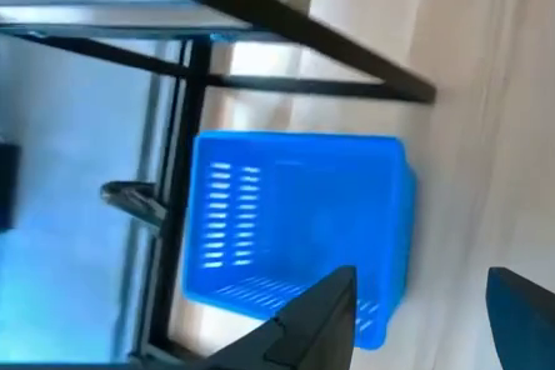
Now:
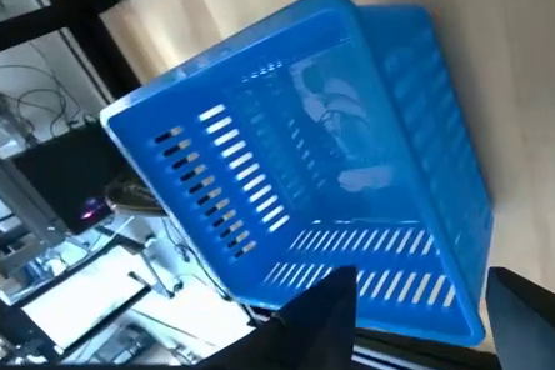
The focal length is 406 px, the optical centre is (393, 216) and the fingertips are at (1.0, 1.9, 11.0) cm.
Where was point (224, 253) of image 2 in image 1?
[200, 256]
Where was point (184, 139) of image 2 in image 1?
[230, 173]
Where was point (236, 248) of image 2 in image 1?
[209, 258]
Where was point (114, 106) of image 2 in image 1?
[206, 133]
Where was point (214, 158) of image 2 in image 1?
[235, 196]
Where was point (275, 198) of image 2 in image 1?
[252, 243]
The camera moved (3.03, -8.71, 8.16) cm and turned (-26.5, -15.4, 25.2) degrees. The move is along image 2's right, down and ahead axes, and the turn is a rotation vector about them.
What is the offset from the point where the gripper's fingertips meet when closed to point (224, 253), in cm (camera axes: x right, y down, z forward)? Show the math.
Same point in image 1: (200, 256)
Lens distortion: small
Without the rotation = (200, 256) rotated by (26.5, 15.4, -25.2) degrees = (309, 125)
Disparity in y = 125 - 253 = -128 px
Pixels from centre = 125 - 216 = -91 px
Depth = (focal length × move down - pixels from centre × move ahead) / disparity = (406 × (-8.71) - (-91) × 8.16) / (-128) = (-3536.26 - (-742.56)) / (-128) = -2793.7 / (-128) = 21.8 cm
Right of the camera = (x - centre x) × depth / focal length = (224 - 393) × 21.8 / 406 = -9.1 cm
Down from the camera = (y - centre y) × depth / focal length = (253 - 216) × 21.8 / 406 = 2.0 cm
Offset = (right, down, depth) - fingertips = (-9.1, 2.0, 21.8) - (1.0, 1.9, 11.0) = (-10.1, 0.1, 10.8) cm
Is that point where the fingertips would close? no
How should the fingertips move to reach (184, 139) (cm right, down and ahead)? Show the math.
Same point in image 1: (230, 173)
Lens distortion: small
Without the rotation = (230, 173) rotated by (26.5, 15.4, -25.2) degrees = (288, 35)
Disparity in x = 288 - 184 = 104 px
Pixels from centre = 288 - 393 = -105 px
Depth = (focal length × move right - pixels from centre × move ahead) / disparity = (406 × 3.03 - (-105) × 8.16) / 104 = (1230.18 - (-856.8)) / 104 = 2086.98 / 104 = 20.1 cm
Right of the camera = (x - centre x) × depth / focal length = (184 - 393) × 20.1 / 406 = -10.3 cm
Down from the camera = (y - centre y) × depth / focal length = (139 - 216) × 20.1 / 406 = -3.8 cm
Offset = (right, down, depth) - fingertips = (-10.3, -3.8, 20.1) - (1.0, 1.9, 11.0) = (-11.3, -5.7, 9.1) cm
Is that point where the fingertips would close? no
